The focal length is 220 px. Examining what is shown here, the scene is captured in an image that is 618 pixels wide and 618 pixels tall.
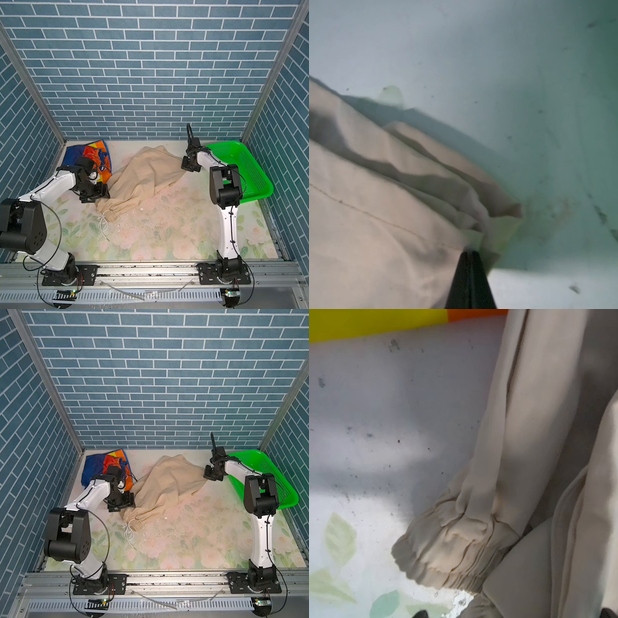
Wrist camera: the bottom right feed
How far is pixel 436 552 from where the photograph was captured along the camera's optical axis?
0.105 meters

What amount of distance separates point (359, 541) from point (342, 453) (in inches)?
1.97

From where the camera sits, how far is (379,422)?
12.9 centimetres

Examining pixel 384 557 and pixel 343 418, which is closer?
pixel 343 418

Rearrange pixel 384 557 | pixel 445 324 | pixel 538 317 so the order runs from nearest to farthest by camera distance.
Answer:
1. pixel 538 317
2. pixel 445 324
3. pixel 384 557

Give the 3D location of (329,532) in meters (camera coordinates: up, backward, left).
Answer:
(-0.037, -0.143, 0.073)

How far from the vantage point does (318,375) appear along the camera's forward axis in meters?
0.123

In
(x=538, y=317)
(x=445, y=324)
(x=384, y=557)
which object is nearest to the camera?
(x=538, y=317)

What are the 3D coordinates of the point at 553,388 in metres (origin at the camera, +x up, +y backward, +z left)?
(0.032, -0.100, -0.042)

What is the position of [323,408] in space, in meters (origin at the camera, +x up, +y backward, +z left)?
(0.023, -0.127, 0.063)

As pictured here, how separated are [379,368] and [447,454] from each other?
0.160ft

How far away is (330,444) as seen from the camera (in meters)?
0.131

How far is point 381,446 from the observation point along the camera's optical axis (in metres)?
0.132

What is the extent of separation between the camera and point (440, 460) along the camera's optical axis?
135 millimetres

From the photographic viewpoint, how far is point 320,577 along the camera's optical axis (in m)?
0.151

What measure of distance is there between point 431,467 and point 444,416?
2.8 cm

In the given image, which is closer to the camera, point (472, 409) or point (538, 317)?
point (538, 317)

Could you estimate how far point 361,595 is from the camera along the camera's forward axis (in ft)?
0.512

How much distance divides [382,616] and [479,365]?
16.5 centimetres

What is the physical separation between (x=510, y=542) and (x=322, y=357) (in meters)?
0.120

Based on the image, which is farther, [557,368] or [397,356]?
[397,356]

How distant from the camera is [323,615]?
0.519ft

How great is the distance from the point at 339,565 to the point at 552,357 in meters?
0.160
